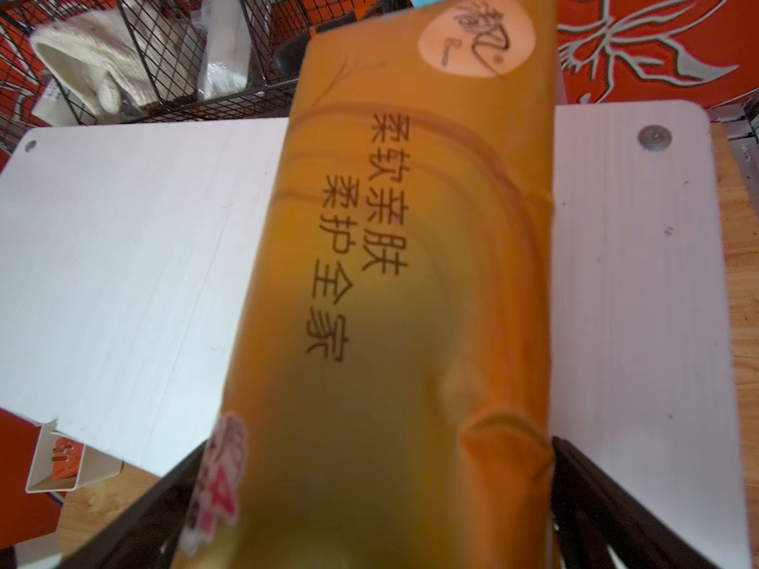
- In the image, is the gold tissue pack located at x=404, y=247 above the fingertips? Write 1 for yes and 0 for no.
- 1.
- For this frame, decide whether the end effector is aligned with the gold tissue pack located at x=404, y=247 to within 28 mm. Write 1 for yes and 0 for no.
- 0
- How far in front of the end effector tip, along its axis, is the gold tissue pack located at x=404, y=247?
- 0.6 cm.
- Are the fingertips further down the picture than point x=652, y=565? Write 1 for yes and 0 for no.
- 0.
